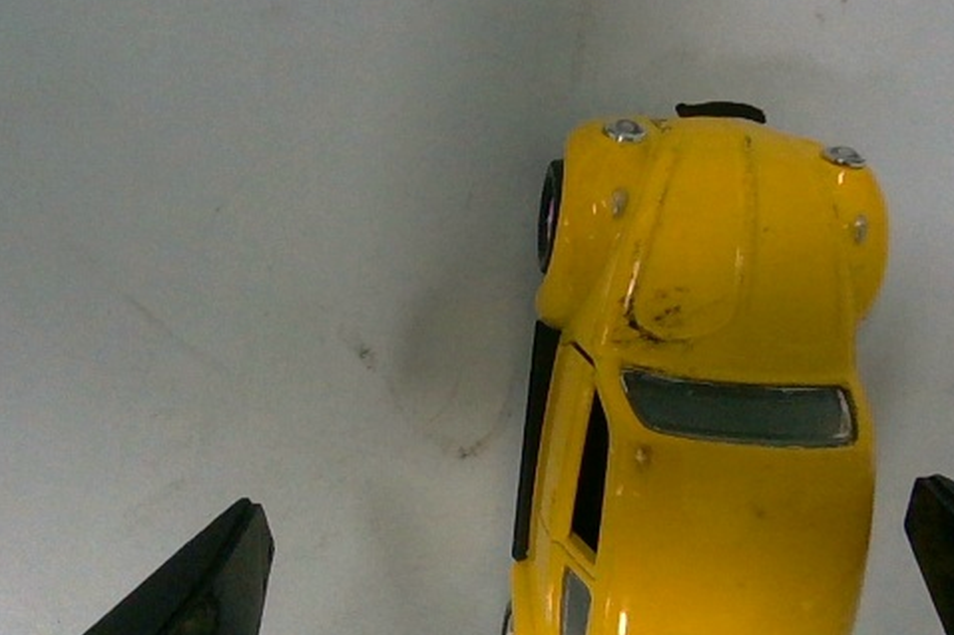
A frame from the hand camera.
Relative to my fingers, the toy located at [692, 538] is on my right.
